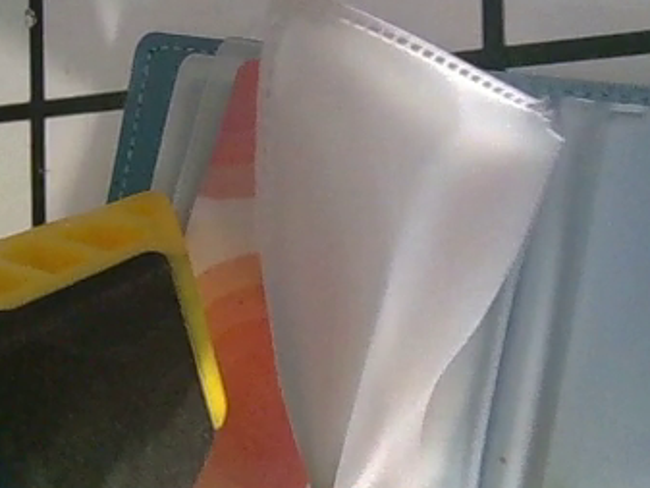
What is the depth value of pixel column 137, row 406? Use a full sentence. Measured from the camera, pixel column 137, row 406 is 0.099 meters away.
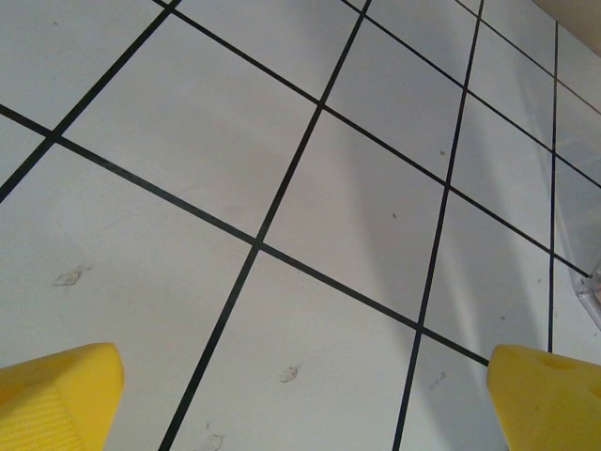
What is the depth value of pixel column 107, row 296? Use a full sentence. Measured from the camera, pixel column 107, row 296 is 0.146 meters away.
